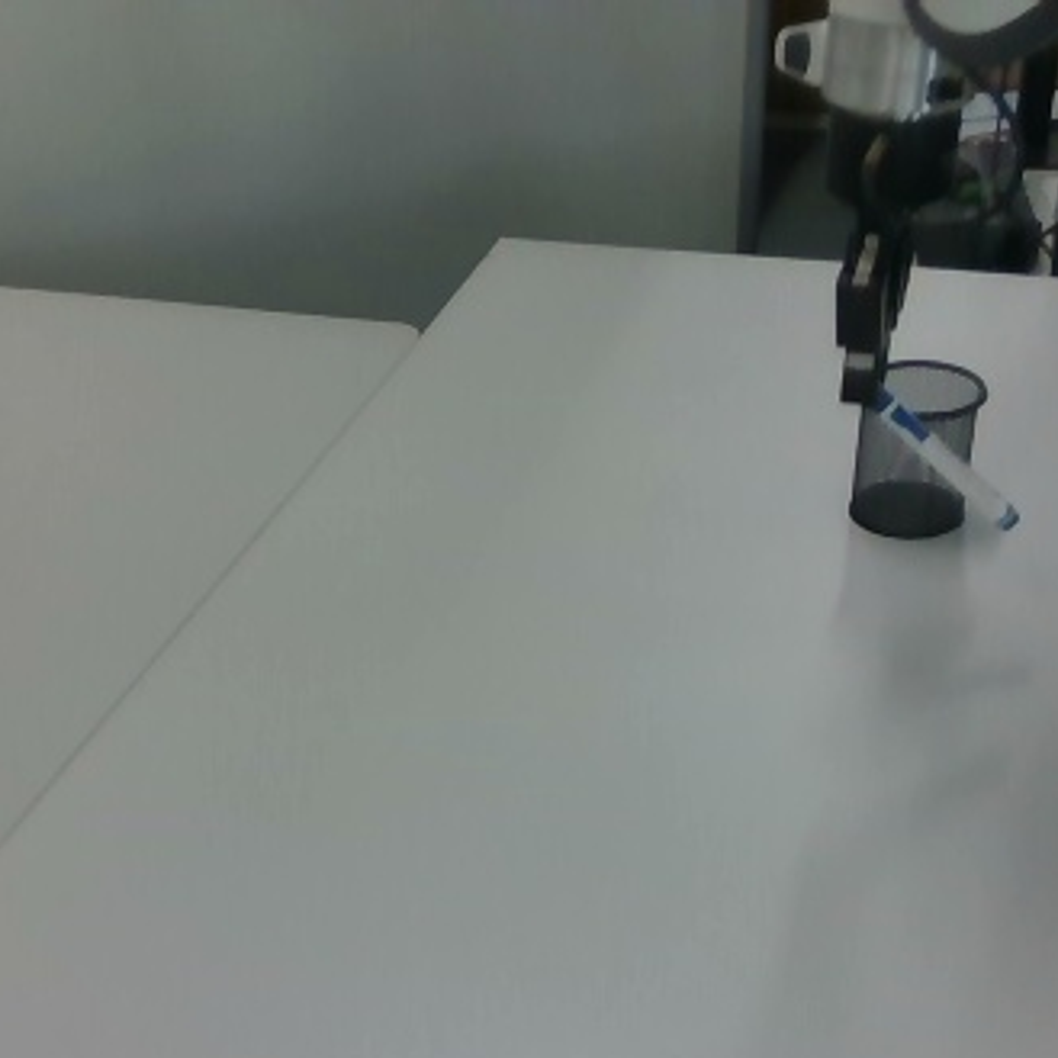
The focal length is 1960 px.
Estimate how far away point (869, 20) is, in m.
1.078
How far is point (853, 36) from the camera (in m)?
1.088
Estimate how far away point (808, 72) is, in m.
1.146
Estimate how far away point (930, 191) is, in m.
1.129
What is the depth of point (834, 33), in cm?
110.1
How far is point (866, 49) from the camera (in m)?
1.085
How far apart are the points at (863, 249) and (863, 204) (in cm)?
2.6
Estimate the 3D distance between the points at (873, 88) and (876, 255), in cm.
9.5
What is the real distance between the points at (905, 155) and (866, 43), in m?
0.067
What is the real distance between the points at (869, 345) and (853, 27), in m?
0.183
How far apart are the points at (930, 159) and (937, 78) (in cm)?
4.8
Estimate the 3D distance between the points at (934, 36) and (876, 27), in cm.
10.0
